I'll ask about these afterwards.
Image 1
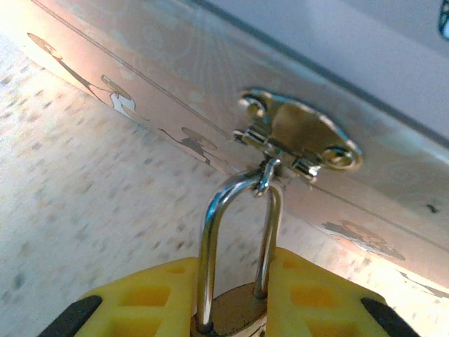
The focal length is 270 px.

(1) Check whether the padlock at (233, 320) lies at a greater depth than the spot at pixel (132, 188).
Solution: No.
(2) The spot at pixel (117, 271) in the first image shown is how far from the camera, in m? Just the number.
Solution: 0.107
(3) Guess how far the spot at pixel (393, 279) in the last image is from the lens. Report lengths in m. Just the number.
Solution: 0.116
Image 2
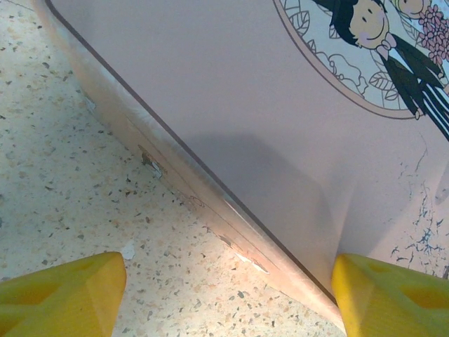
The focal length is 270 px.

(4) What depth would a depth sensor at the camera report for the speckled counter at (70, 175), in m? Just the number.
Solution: 0.146
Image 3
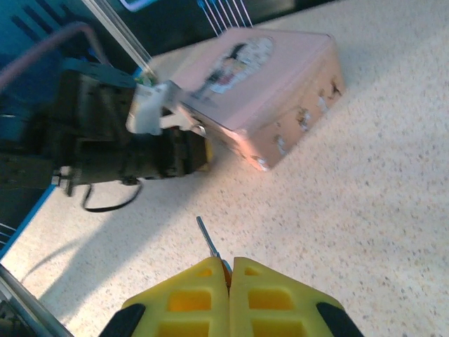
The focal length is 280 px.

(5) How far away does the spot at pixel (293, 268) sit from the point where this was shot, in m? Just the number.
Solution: 0.285
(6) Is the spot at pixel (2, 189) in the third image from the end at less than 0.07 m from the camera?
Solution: No.
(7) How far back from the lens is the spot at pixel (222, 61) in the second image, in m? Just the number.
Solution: 0.088
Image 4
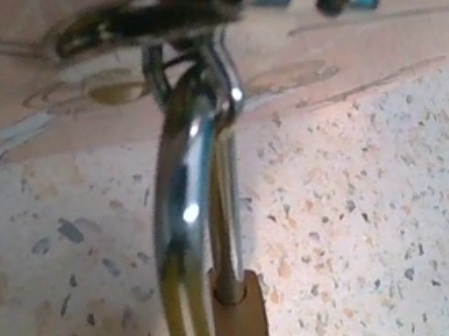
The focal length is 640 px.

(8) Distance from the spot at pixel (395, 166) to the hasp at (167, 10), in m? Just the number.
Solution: 0.133
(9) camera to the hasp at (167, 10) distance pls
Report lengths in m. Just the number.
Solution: 0.054
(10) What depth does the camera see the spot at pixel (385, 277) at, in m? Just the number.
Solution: 0.159
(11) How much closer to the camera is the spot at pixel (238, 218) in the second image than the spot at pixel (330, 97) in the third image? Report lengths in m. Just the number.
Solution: 0.283
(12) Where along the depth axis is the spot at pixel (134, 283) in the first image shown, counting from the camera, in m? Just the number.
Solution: 0.069
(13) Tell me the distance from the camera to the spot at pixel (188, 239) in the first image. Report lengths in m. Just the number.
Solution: 0.113
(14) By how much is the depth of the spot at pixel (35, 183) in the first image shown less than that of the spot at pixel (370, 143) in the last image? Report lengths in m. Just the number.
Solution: 0.059
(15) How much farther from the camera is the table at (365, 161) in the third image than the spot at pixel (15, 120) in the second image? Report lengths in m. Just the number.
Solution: 0.170
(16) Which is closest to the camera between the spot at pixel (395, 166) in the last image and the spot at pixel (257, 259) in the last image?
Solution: spot at pixel (257, 259) in the last image
